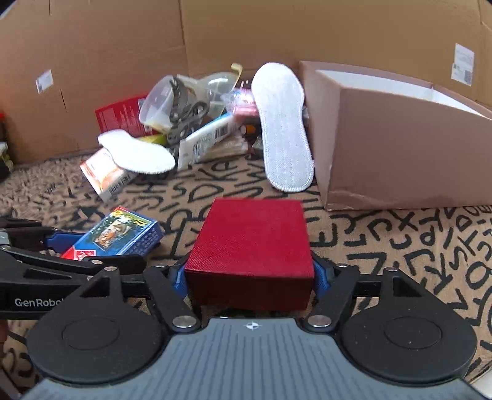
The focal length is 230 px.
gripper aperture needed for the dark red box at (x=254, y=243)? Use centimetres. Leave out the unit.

6.2

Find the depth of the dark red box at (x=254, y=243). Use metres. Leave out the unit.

0.120

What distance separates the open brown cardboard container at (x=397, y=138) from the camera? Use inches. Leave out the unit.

6.3

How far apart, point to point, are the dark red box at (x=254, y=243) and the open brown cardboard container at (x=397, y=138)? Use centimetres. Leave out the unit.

14.7

